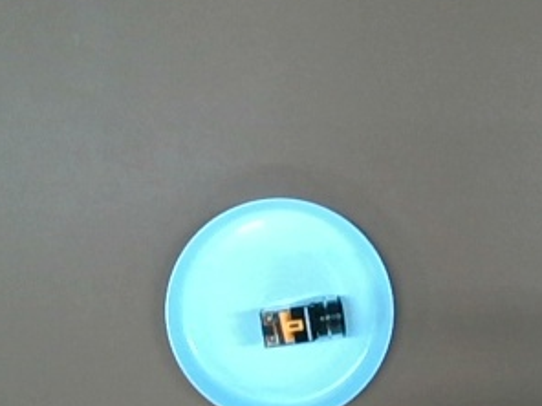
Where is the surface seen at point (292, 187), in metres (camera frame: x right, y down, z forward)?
(0.018, -0.012, 0.595)

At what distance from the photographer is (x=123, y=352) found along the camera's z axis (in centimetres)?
59.9

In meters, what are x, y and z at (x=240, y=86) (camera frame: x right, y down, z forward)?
(-0.023, -0.093, 0.601)

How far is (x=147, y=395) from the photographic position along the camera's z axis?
1.957 feet

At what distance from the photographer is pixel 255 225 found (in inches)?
23.21

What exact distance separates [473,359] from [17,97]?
1.425ft

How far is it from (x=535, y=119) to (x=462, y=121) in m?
0.061

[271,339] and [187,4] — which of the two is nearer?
[271,339]

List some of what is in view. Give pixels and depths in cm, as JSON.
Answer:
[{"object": "blue plate", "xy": [224, 359], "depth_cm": 59.1}, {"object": "orange switch", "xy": [303, 324], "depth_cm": 55.5}]

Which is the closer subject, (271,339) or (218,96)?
(271,339)

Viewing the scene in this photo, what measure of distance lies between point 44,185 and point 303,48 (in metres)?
0.239

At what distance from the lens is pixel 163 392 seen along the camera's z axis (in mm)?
596

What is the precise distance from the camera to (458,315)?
58.2 centimetres

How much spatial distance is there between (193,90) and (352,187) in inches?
5.97

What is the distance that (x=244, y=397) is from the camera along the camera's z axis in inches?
23.00

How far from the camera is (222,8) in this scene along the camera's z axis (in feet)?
1.981

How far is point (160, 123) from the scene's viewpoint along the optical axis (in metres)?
0.604
